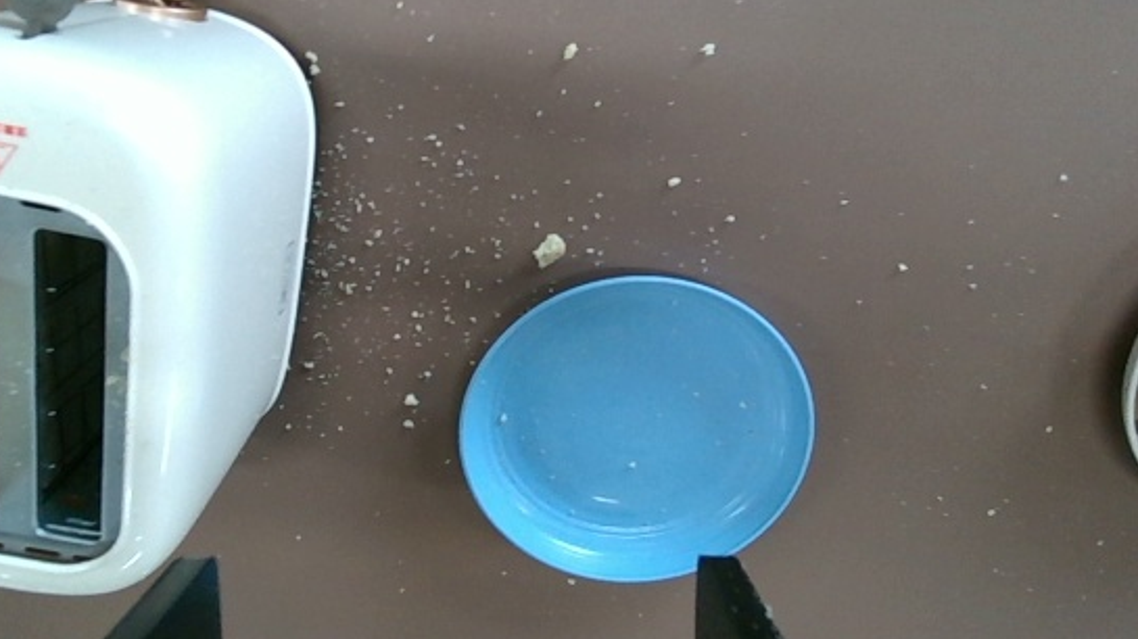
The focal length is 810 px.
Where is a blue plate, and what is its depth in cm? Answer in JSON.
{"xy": [637, 424], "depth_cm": 47.2}
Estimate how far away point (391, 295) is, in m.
0.452
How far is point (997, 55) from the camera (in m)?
0.400
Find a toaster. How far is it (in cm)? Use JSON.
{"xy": [126, 149], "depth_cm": 26.1}
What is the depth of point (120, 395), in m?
0.297
